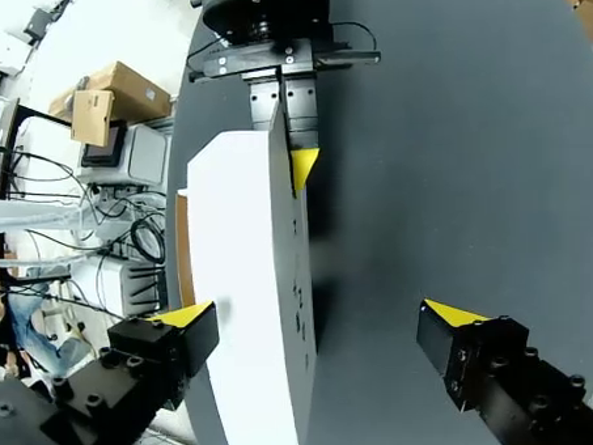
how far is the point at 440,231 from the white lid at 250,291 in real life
22 centimeters.

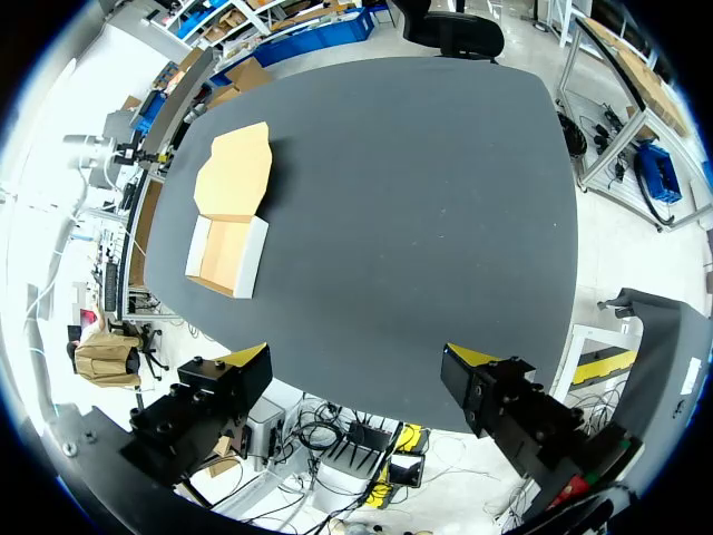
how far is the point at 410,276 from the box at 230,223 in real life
38 centimeters.

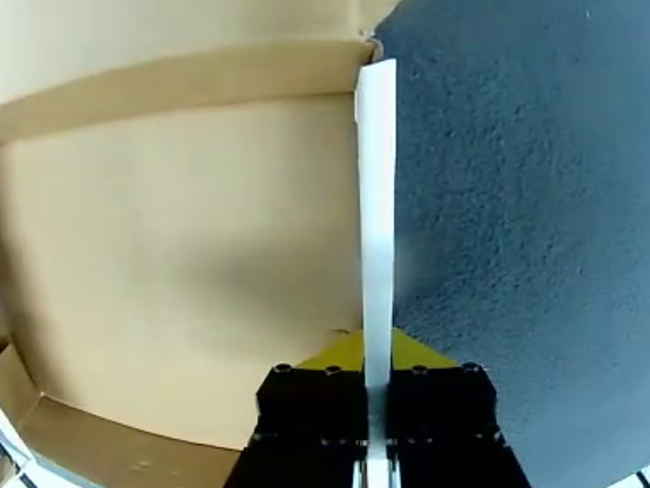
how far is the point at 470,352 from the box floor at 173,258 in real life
10 centimeters.

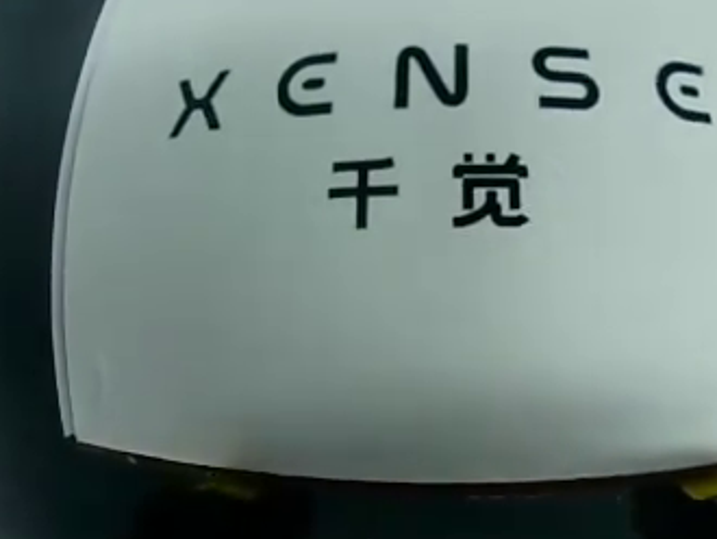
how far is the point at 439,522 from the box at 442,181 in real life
10 centimeters.

